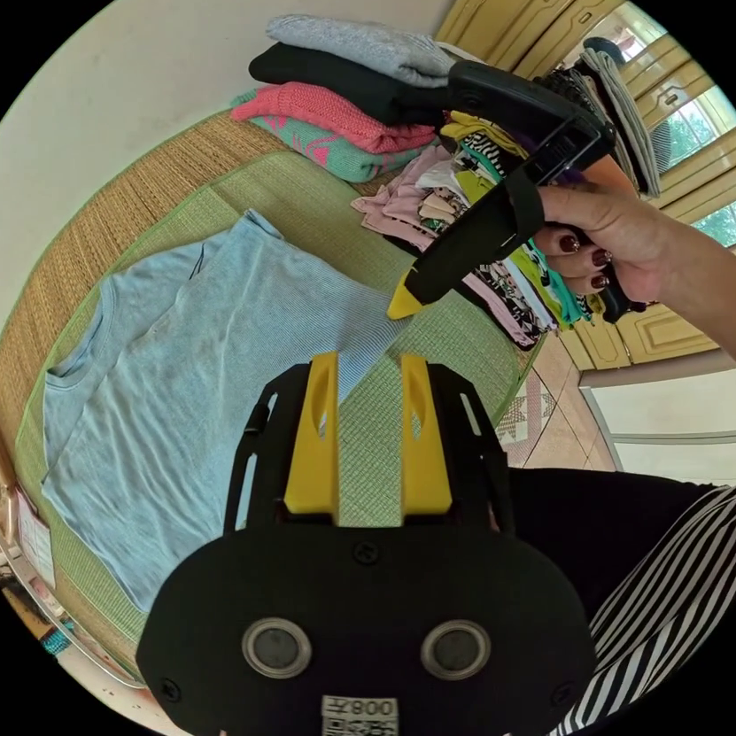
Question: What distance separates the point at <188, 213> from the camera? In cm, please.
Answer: 37.5 centimeters

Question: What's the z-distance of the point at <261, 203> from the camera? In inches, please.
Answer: 16.2 inches

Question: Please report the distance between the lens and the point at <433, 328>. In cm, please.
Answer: 47.5 centimeters

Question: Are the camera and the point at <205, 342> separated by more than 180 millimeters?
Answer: yes

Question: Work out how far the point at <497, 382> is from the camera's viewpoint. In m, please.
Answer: 0.514 meters

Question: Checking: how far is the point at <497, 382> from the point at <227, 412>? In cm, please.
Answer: 53.8 centimeters

